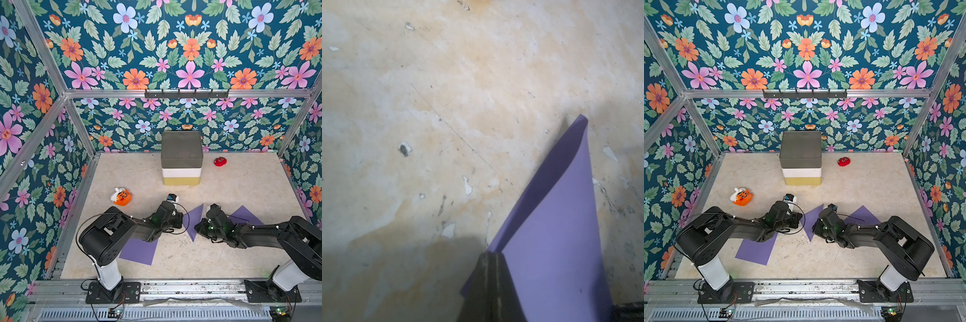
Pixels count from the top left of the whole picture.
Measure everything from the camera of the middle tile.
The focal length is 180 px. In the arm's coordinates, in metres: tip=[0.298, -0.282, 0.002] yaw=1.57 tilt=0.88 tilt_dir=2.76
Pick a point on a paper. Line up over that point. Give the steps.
Paper: at (553, 220)
Where the gripper would land: (493, 260)
Gap right in the picture ≈ 0.037 m
Gap up in the picture ≈ 0.019 m
Picture right, in the arm's axes = (cos(yaw), sin(yaw)) = (cos(1.57), sin(1.57)) = (0.001, 1.000)
Picture up, in the arm's axes = (-sin(yaw), cos(yaw)) = (-1.000, 0.001)
Move = gap right × picture right + gap up × picture up = 0.037 × (0.001, 1.000) + 0.019 × (-1.000, 0.001) = (-0.019, 0.037) m
Goal = tip + move = (0.298, -0.282) + (-0.019, 0.037) = (0.279, -0.245) m
Distance to move = √((-0.019)² + 0.037²) = 0.042 m
Lined up before the move (within 0.02 m)? 0.042 ≥ 0.02, so no
